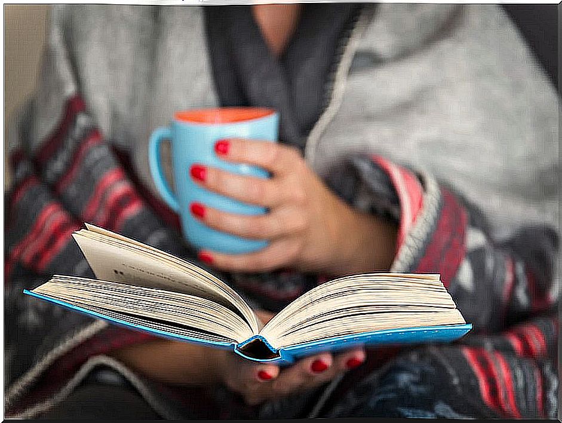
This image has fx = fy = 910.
the blue ceramic mug seen at (x=202, y=152) physical width (mm): 110
length estimate for the blue book cover (mm): 258
